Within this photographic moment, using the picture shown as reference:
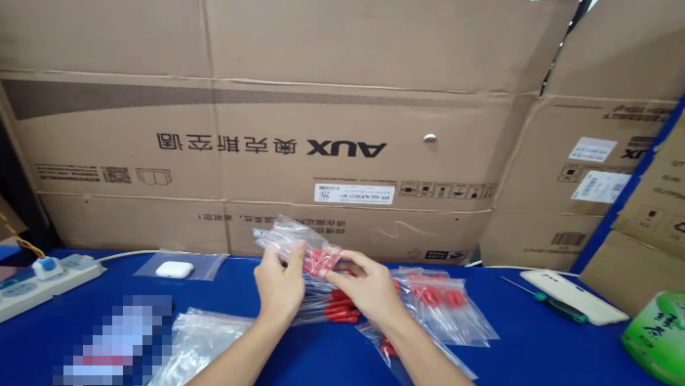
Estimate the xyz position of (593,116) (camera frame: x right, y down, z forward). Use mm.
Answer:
(420, -170, 555)

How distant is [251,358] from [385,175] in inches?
15.90

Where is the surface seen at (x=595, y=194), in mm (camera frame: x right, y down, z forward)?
(487, 4, 635)

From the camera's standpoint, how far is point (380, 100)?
495 mm

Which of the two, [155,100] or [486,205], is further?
[486,205]

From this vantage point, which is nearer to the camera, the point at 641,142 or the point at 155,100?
the point at 155,100

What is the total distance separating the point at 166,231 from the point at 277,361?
1.344ft

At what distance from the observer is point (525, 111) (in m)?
0.535

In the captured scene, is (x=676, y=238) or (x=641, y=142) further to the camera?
(x=641, y=142)

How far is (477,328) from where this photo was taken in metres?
0.489

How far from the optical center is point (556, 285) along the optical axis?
64.3cm

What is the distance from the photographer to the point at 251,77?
471mm

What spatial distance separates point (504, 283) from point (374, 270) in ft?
1.197

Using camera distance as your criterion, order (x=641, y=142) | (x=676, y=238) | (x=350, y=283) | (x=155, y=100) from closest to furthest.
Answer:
(x=350, y=283), (x=155, y=100), (x=676, y=238), (x=641, y=142)

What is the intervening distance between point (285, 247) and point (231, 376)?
21.6 cm

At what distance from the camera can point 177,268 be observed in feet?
1.885

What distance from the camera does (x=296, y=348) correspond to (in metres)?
0.414

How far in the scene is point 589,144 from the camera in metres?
0.580

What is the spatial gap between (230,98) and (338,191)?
0.885ft

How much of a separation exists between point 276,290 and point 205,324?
136 mm

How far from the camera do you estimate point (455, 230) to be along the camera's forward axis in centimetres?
64.2

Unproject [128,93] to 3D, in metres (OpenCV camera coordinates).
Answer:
(-0.337, -0.207, 0.475)

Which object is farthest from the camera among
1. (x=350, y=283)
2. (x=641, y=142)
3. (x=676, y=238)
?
(x=641, y=142)
